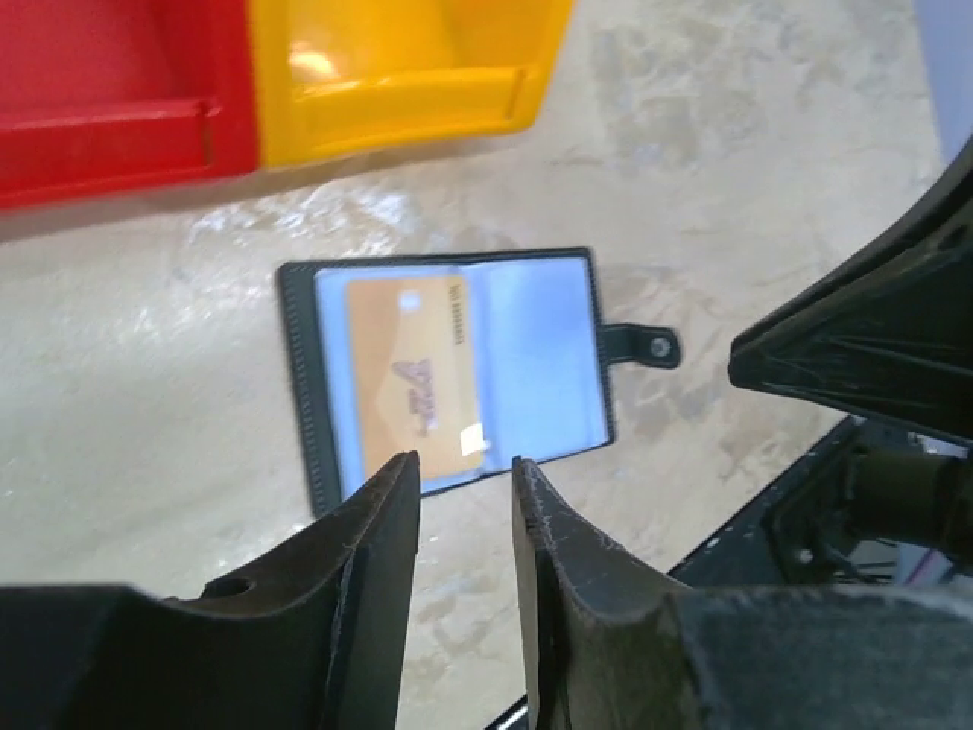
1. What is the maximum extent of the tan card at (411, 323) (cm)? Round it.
Around 8 centimetres.
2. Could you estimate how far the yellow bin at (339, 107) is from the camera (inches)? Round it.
Around 8 inches.
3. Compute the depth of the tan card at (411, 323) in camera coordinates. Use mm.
Around 249 millimetres.
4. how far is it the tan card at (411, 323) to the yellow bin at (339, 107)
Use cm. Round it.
Around 9 centimetres.
